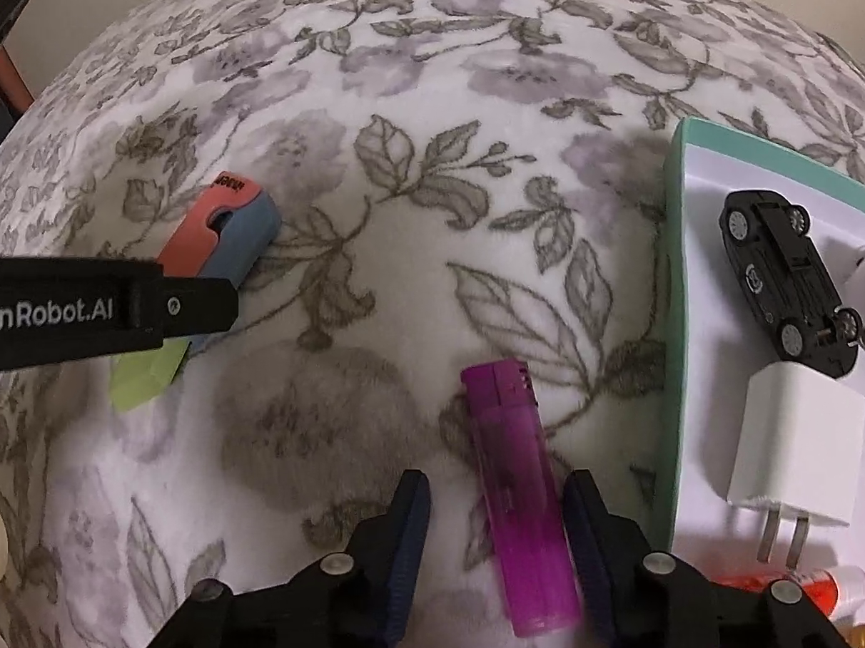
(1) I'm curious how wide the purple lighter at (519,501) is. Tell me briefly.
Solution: Maybe 2.0 cm.
